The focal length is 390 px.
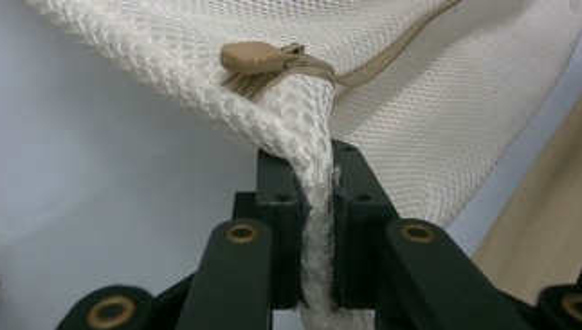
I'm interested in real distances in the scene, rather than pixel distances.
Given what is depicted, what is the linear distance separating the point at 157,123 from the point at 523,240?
0.202 meters

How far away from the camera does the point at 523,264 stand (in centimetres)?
21.5

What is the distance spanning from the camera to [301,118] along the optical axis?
9.0cm

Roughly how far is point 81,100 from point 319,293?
13.6 cm

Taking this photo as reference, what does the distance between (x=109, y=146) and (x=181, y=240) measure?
0.162 feet

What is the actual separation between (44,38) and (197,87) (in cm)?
12.5

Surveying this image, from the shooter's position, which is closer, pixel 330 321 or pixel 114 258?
pixel 330 321

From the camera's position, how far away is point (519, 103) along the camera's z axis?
21.5cm

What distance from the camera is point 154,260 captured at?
0.145 metres

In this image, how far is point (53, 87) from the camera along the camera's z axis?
0.160m

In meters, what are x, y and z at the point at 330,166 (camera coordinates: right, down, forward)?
(0.009, 0.000, 0.088)

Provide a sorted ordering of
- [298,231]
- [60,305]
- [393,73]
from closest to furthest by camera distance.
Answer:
1. [298,231]
2. [60,305]
3. [393,73]

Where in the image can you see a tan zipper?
(258,60)

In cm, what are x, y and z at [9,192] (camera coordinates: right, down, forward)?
(-10.3, 1.0, 13.9)

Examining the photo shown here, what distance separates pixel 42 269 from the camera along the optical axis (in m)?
0.132

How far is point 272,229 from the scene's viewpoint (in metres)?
0.073

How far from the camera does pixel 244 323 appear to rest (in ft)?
0.159

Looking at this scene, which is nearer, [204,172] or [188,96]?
[188,96]
